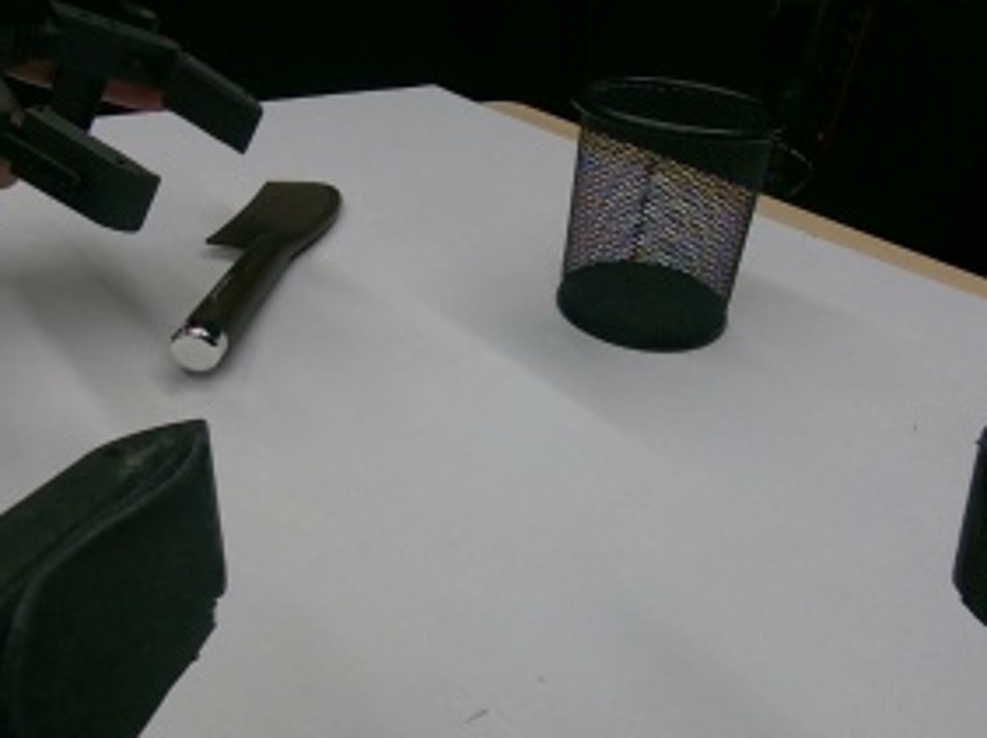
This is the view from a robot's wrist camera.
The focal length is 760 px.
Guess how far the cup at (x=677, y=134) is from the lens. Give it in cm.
29.2

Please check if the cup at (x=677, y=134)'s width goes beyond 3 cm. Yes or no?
Yes.

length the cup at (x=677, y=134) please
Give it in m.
0.118

